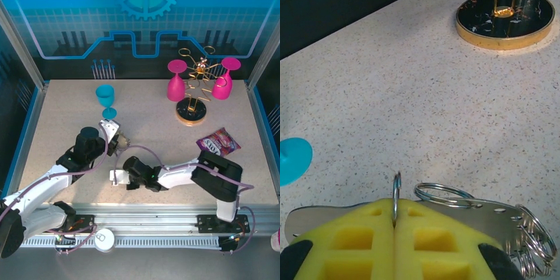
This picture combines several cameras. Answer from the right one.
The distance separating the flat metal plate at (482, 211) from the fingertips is 1.4 in.
